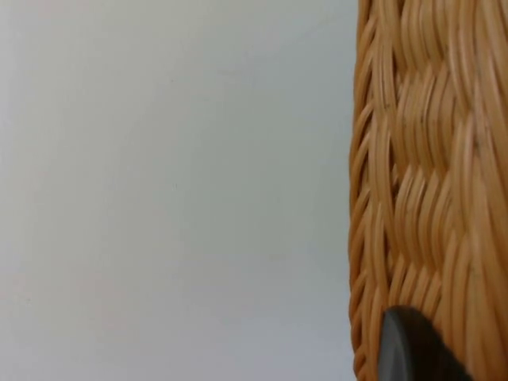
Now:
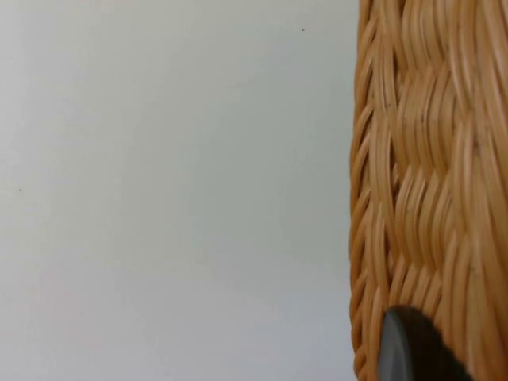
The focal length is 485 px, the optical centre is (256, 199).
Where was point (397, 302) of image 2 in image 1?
on the gripper
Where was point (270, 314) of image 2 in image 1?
[143, 250]
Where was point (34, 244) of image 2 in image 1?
out of view
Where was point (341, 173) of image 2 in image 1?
[219, 114]
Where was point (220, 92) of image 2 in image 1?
[92, 27]
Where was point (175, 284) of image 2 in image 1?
[39, 213]
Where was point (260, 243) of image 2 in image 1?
[134, 177]
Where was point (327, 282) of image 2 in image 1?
[205, 220]
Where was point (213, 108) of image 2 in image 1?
[84, 42]
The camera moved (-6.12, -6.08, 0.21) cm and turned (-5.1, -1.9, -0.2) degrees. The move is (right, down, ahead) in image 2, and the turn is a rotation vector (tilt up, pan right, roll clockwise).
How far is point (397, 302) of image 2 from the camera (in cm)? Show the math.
Same point in image 1: it moves with the camera, so can't triangulate
Depth ≈ 10.7 cm
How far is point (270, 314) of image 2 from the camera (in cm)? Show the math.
Same point in image 1: (143, 250)
Lens distortion: small
With the camera's turn undone = (143, 250) rotated by (5.1, 1.9, 0.2) degrees = (160, 206)
Parallax in x = 160 - 270 = -110 px
Pixels from centre = 160 - 256 = -96 px
Depth = (focal length · move right - pixels from centre · move ahead) / parallax = (485 · (-6.12) - (-96) · 0.21) / (-110) = (-2968.2 - (-20.16)) / (-110) = -2948.04 / (-110) = 26.8 cm
